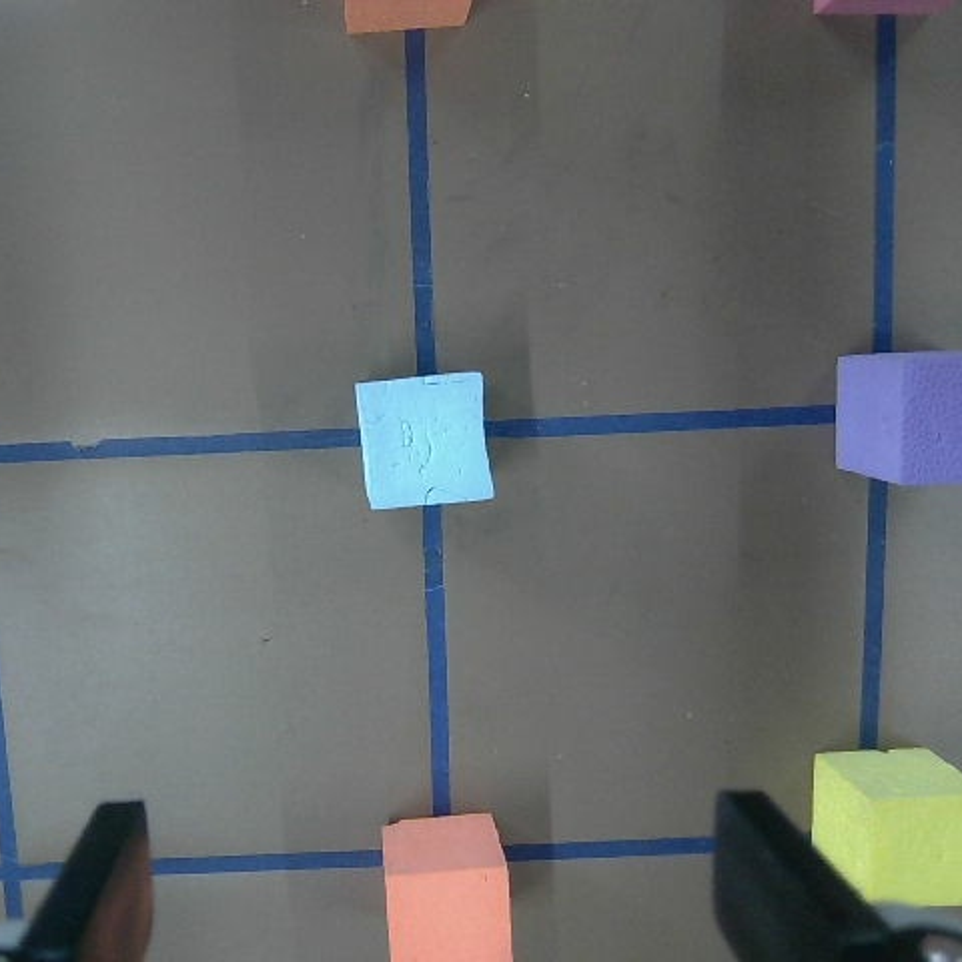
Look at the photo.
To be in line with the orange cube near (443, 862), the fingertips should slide 32 millimetres to the right.
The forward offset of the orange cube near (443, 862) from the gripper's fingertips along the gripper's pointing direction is 302 millimetres.
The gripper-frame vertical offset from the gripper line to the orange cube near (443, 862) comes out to 173 millimetres down.
